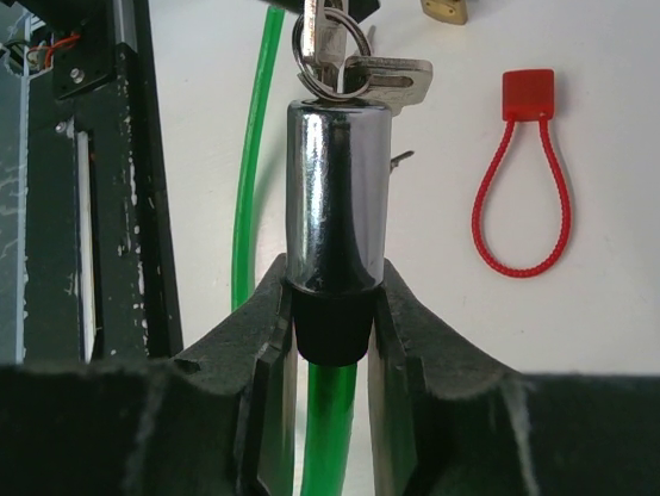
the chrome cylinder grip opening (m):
0.02
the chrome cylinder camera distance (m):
0.10
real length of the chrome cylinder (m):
0.04
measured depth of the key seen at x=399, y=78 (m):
0.10
